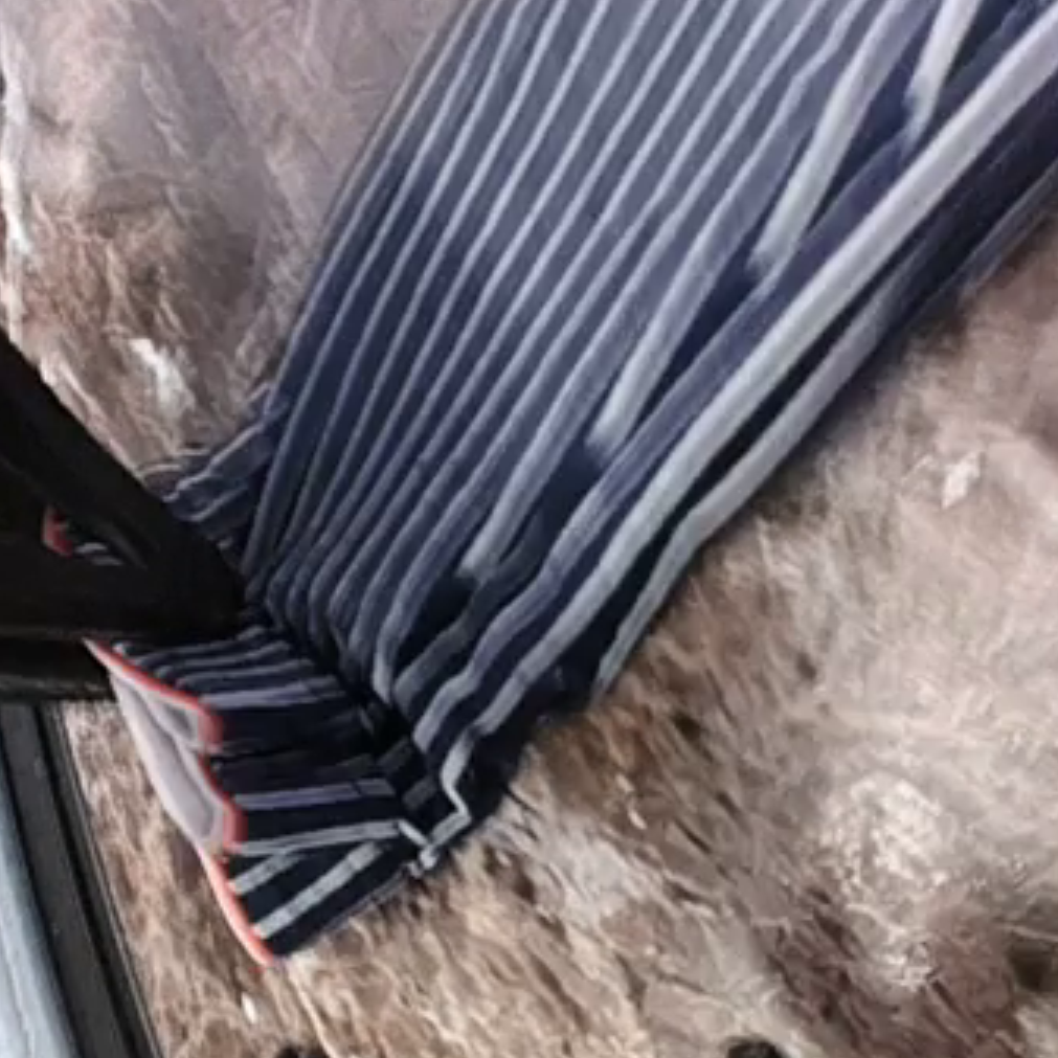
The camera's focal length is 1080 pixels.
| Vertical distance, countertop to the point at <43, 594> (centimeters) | 5 |
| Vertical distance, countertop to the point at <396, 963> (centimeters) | 0 |
